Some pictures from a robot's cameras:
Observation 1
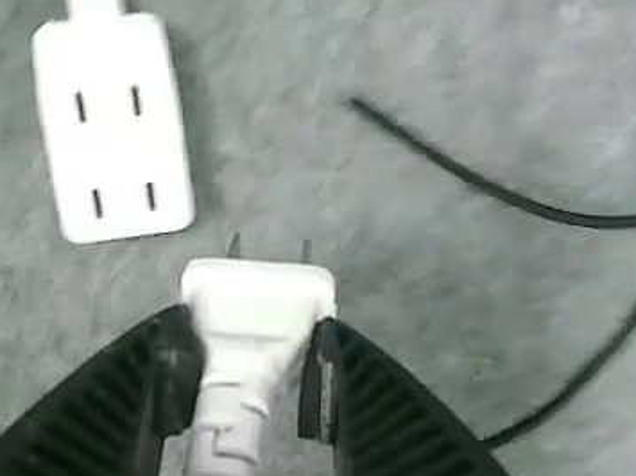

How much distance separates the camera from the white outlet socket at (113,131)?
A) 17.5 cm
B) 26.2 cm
A
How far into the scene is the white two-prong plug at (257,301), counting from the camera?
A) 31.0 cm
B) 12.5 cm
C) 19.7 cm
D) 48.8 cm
B
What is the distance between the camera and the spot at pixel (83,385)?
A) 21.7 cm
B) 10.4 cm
B
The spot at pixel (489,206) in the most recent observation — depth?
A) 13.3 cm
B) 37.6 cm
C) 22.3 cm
C
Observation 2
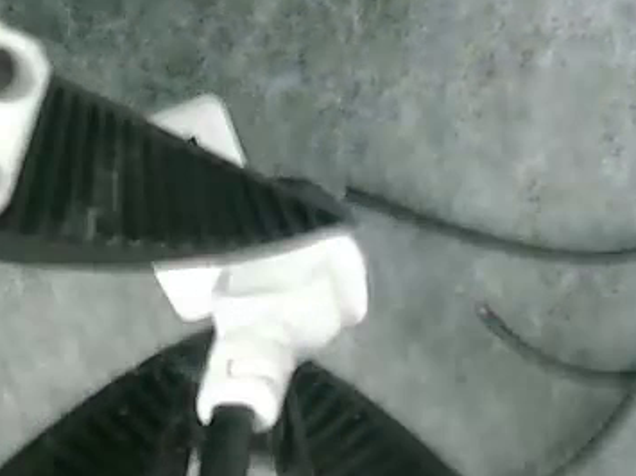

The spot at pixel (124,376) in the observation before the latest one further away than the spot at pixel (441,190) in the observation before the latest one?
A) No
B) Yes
A
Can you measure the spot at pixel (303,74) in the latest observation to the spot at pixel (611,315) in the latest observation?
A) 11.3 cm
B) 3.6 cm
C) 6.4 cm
A
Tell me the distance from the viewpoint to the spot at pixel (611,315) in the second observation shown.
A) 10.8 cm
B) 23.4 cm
B
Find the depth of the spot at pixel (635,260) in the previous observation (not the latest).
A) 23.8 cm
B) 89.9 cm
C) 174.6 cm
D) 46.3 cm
A
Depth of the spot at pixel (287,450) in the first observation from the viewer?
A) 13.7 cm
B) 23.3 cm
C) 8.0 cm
B
